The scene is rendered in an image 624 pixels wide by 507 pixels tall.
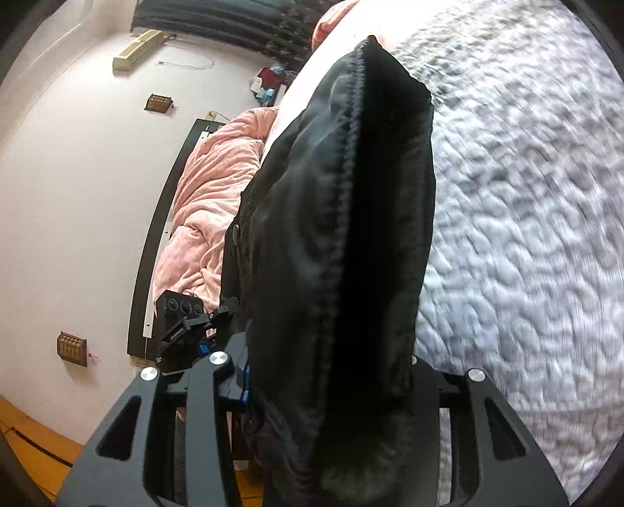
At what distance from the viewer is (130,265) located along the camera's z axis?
1.26 metres

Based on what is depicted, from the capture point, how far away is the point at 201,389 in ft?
0.20

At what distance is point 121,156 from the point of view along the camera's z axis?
4.369 ft

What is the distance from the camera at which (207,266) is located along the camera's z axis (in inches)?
35.77

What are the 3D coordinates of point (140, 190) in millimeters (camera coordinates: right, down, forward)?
(-1295, -486, 1392)

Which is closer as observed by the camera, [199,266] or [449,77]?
[449,77]

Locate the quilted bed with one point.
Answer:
[527, 215]

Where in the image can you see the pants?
(343,218)

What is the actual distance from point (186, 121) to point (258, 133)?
1.02m

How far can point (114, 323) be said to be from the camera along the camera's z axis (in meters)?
1.10

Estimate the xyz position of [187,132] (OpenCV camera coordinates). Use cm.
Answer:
(-111.8, -108.8, 168.4)

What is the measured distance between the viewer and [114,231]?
4.047 ft

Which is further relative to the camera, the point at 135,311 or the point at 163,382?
the point at 135,311

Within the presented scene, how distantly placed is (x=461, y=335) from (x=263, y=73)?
2.78 metres

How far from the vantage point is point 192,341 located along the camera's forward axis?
0.953ft

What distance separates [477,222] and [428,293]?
0.294 ft

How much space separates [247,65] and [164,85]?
1.13 m

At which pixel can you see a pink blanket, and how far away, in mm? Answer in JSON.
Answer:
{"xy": [203, 195], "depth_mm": 1108}

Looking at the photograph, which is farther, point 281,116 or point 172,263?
point 281,116

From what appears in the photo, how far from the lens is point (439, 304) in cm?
21.5
